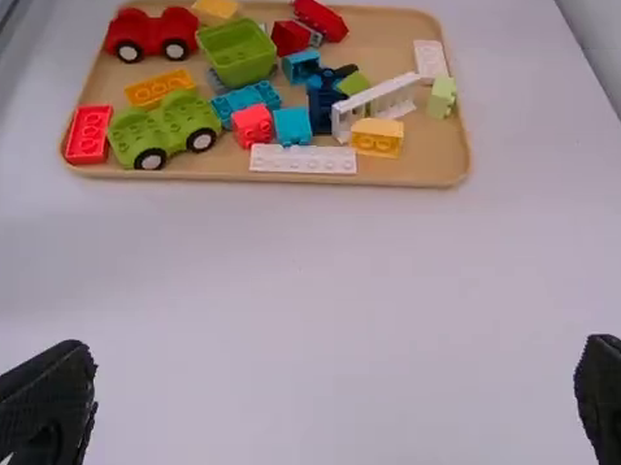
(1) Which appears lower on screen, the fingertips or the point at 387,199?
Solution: The fingertips are lower in the photo.
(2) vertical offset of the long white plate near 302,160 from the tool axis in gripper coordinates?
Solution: Go 11.3 cm down.
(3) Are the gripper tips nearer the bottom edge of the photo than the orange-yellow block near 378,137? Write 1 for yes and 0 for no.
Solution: 1.
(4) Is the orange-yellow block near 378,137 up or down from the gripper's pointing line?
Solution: It's down.
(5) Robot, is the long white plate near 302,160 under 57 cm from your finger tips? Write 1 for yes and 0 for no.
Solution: 1
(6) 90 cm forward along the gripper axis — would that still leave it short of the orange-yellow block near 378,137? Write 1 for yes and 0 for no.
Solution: 0
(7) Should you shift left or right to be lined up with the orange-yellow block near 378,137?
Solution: Easy: right.
